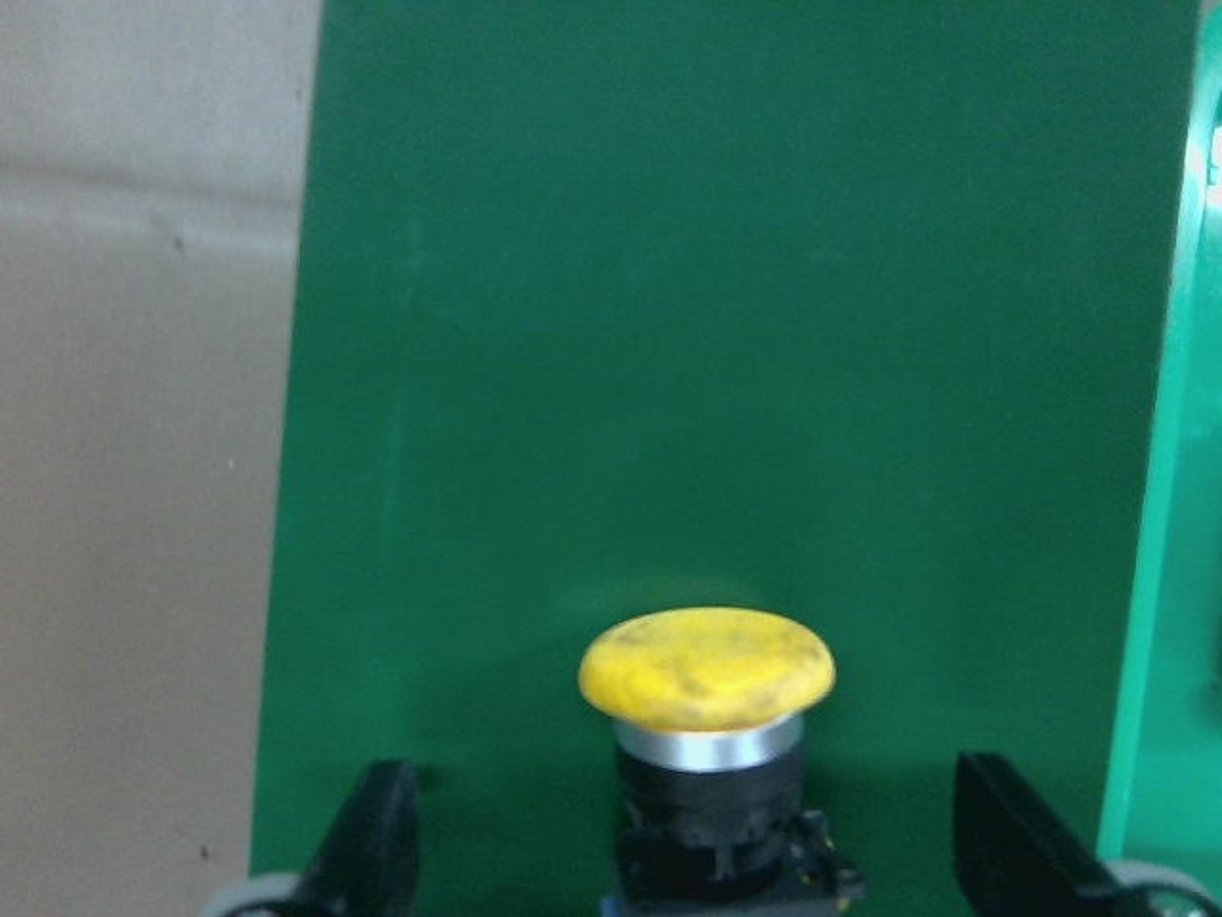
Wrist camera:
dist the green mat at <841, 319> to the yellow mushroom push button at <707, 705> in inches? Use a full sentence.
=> Measured point to point, the green mat at <841, 319> and the yellow mushroom push button at <707, 705> are 2.7 inches apart.
